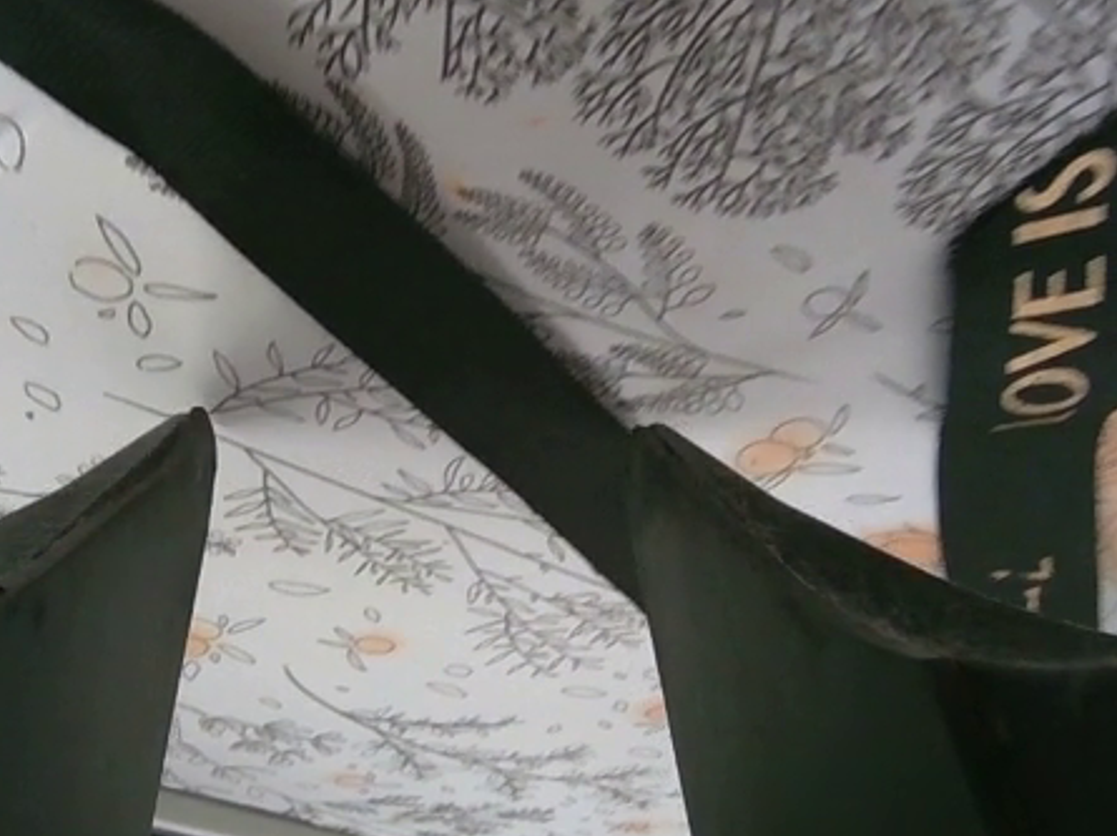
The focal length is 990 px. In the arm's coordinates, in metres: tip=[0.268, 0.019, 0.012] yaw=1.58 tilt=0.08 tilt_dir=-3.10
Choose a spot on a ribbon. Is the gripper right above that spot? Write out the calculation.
Ribbon: at (249, 141)
Where the gripper would land: (418, 417)
Offset right in the image ~ -0.019 m
Offset up in the image ~ 0.052 m
Image right, in the arm's axes = (cos(yaw), sin(yaw)) = (cos(1.58), sin(1.58)) = (-0.009, 1.000)
Image up, in the arm's axes = (-sin(yaw), cos(yaw)) = (-1.000, -0.009)
Move = offset right * image right + offset up * image up = -0.019 * (-0.009, 1.000) + 0.052 * (-1.000, -0.009) = (-0.052, -0.019) m
New position = tip + move = (0.268, 0.019) + (-0.052, -0.019) = (0.216, 0.000) m
Length of the move = sqrt((-0.052)**2 + (-0.019)**2) = 0.055 m
Lined up (within 0.02 m)? 0.055 >= 0.02, so no
